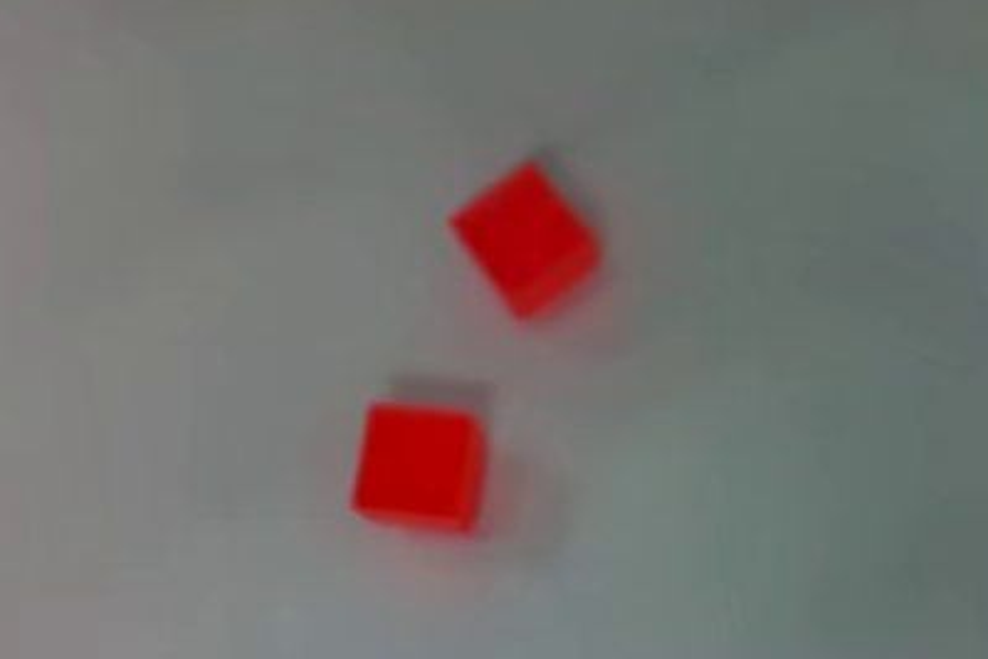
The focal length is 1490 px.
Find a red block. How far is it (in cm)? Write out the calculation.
Pixel: (522, 233)
Opposite edges: (491, 191), (565, 290)
Size in pixels = √((565 − 491)² + (290 − 191)²) = 124 px
Physical size ≈ 1.8 cm
Depth = focal length × physical size / size in pixels = 1490 × 1.8 / 124 = 21.6 cm
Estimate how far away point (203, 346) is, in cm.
23.2
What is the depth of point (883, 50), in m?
0.24
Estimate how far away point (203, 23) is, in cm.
24.4
